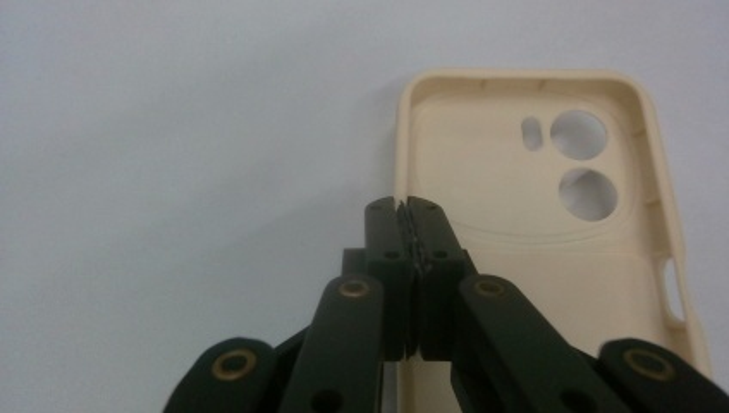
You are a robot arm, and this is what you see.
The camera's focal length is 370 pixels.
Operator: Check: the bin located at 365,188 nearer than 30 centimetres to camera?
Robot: I don't see any bin in this image.
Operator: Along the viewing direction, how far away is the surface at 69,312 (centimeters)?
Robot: I'd say 10.8 centimetres.
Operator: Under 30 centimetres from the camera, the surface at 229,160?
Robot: Yes
